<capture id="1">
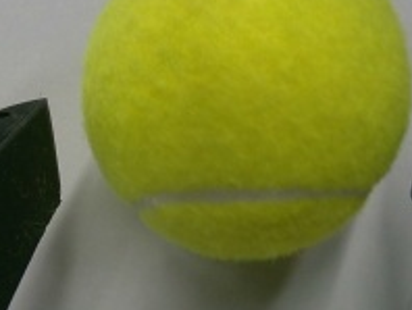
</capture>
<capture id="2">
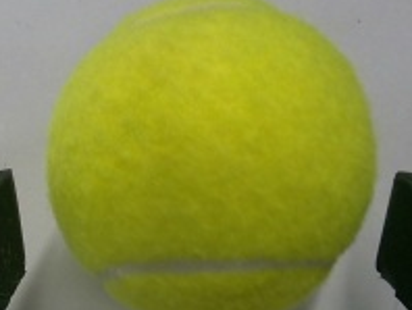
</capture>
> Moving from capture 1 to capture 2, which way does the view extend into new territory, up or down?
up
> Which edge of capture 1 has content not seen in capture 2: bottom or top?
bottom
